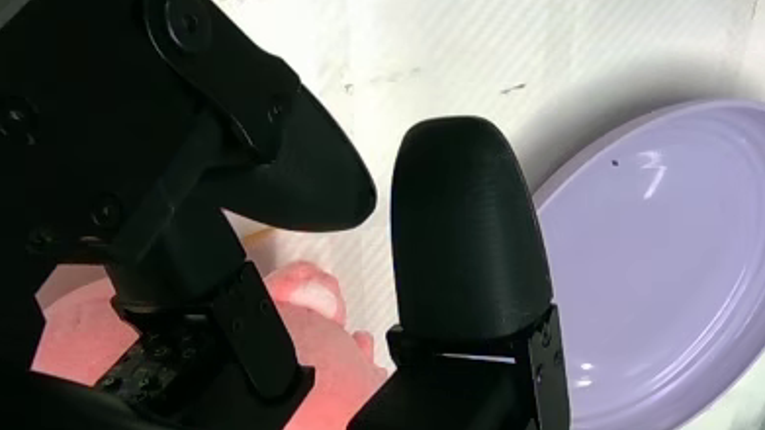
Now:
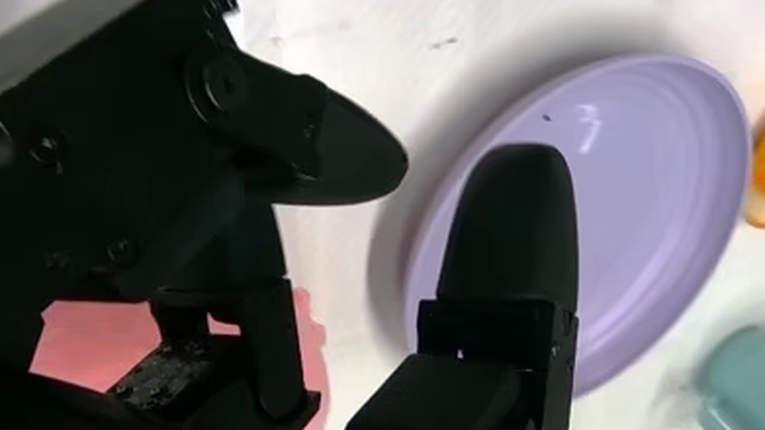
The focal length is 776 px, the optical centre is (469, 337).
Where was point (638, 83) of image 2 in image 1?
[709, 128]
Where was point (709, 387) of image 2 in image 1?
out of view
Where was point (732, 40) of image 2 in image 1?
out of view
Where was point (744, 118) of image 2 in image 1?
out of view
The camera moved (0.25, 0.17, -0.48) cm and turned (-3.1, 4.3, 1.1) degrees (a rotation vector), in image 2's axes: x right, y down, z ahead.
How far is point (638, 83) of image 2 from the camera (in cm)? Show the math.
In image 1: (709, 128)
Lens distortion: small
With the camera's turn undone = (709, 128) rotated by (3.1, -4.3, -1.1) degrees = (645, 83)
Shift in x = 645 - 638 = 7 px, too small to triangulate
Depth ≈ 34.1 cm
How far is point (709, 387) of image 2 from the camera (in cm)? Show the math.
In image 1: out of view, so can't triangulate
Depth ≈ 54.6 cm
